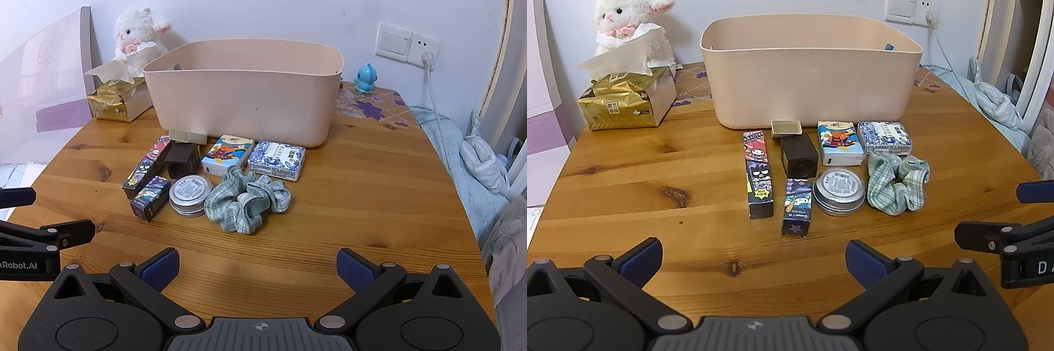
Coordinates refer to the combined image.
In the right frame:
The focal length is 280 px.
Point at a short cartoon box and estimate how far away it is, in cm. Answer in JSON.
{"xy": [796, 206], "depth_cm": 24.5}
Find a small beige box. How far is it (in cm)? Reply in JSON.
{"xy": [786, 128], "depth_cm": 30.3}
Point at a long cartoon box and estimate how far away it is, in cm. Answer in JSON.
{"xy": [758, 173], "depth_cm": 27.8}
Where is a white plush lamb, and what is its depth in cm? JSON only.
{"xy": [631, 20], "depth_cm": 40.3}
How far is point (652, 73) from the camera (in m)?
0.39
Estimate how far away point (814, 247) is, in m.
0.24
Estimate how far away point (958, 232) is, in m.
0.15
